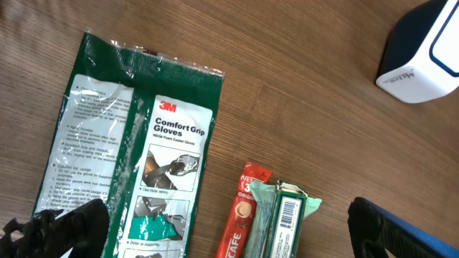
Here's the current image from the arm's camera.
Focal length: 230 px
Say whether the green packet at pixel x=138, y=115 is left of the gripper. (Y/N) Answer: Y
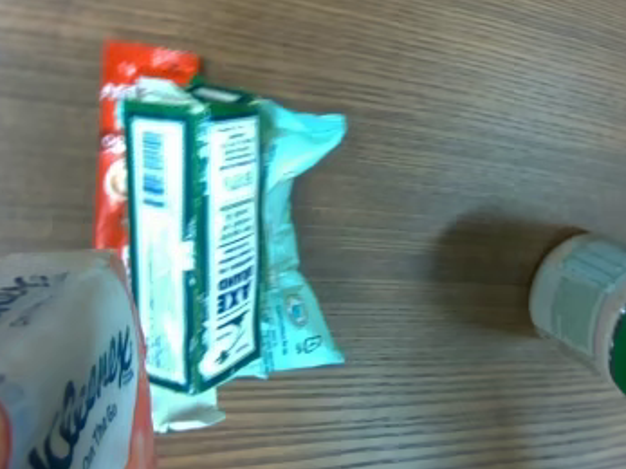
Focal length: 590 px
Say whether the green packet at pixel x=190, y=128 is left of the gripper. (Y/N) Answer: Y
